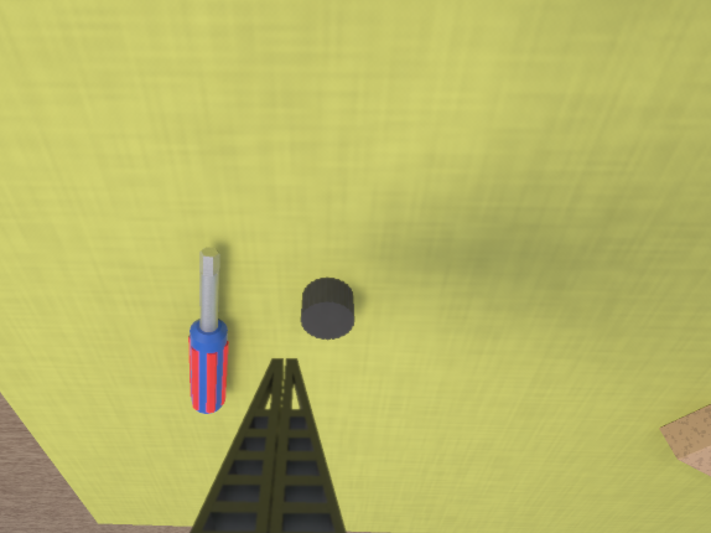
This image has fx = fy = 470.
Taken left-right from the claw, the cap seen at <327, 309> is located 0.5 in right.
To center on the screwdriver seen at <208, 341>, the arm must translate left.
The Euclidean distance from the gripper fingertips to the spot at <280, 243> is 3.3 in.
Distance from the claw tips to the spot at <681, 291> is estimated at 7.8 in.
